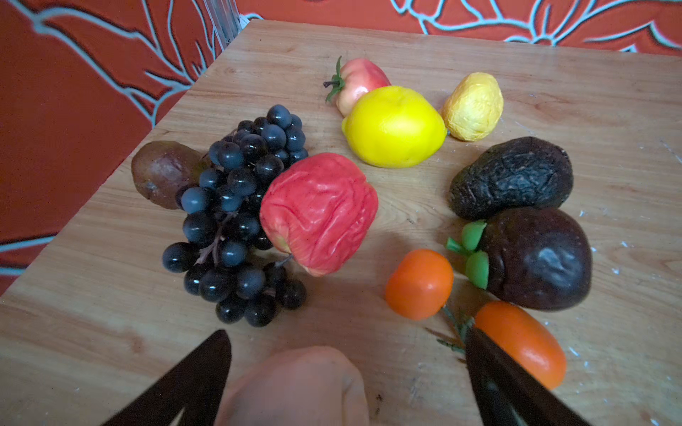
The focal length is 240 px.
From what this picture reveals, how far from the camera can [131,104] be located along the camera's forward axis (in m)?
0.294

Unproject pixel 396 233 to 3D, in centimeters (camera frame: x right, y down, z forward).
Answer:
(4.0, 2.2, 19.4)

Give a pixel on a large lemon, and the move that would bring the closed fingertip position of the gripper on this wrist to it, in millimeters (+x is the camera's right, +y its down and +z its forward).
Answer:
[394, 127], offset (38, -107, 92)

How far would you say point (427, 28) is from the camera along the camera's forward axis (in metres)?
0.376

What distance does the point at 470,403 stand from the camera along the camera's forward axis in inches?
5.37

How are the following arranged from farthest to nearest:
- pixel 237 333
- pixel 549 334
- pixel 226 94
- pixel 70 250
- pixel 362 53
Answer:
pixel 362 53, pixel 226 94, pixel 70 250, pixel 237 333, pixel 549 334

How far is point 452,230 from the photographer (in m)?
0.196

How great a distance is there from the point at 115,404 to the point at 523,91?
1.495 feet

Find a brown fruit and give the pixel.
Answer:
[162, 174]

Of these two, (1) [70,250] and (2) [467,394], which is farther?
(1) [70,250]

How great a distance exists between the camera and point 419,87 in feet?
0.995

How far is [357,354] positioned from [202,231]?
0.119 meters

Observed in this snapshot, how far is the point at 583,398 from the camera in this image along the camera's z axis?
138 millimetres

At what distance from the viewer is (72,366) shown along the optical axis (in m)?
0.146

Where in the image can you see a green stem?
(337, 70)

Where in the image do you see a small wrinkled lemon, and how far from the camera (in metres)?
(473, 107), 0.214 metres

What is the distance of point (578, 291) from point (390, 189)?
0.136 m

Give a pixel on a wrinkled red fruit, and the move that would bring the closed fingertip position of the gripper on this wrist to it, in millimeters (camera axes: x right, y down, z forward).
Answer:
(319,213), offset (-15, -46, 39)

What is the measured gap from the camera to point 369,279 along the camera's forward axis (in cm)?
17.5

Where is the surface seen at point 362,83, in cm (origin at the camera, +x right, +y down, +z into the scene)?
(1.5, -10.9, 22.9)

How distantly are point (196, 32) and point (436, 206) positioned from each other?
436 mm

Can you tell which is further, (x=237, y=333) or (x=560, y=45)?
(x=560, y=45)
